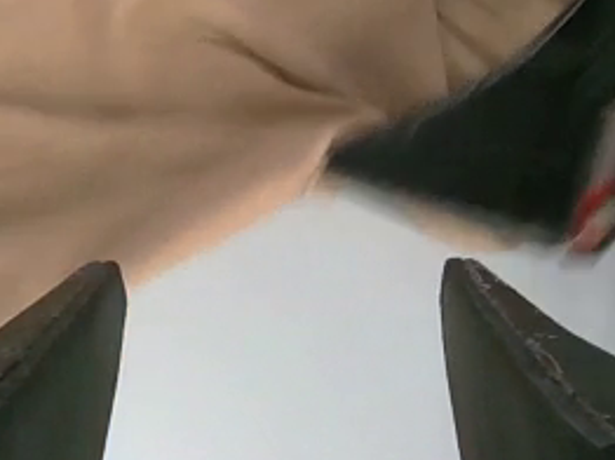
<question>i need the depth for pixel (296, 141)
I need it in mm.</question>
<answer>roughly 396 mm</answer>
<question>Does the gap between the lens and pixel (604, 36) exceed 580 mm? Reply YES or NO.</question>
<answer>NO</answer>
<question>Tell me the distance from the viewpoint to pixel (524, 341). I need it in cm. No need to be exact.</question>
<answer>roughly 11 cm</answer>
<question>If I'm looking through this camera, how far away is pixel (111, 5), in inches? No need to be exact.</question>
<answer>roughly 14 in</answer>
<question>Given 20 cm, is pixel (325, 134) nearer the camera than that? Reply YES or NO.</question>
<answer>NO</answer>
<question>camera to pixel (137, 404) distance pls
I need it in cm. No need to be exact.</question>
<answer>roughly 40 cm</answer>
